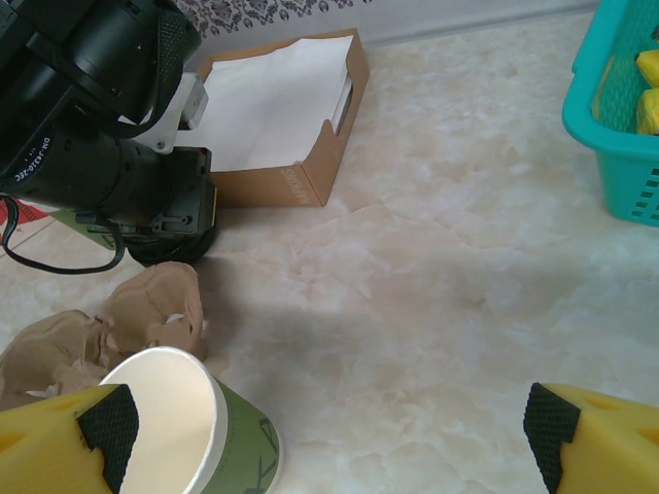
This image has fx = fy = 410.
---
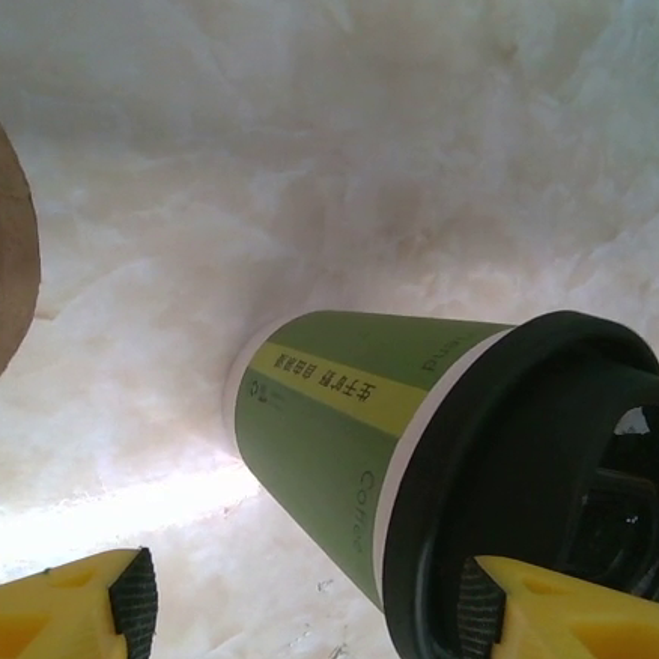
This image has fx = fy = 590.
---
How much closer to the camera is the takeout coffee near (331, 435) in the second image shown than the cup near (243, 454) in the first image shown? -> 3.1 inches.
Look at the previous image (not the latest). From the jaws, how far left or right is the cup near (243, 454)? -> 1.8 inches to the left.
